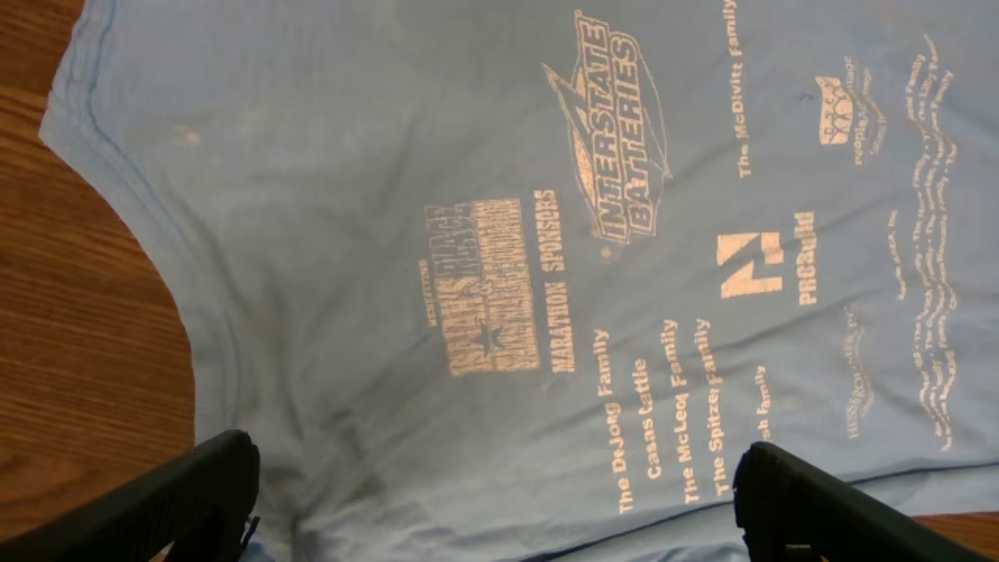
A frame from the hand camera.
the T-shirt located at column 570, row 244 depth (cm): 26
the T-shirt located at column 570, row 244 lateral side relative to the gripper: right
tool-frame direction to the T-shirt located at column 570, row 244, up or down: down
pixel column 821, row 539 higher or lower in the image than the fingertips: lower
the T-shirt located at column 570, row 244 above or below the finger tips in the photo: above
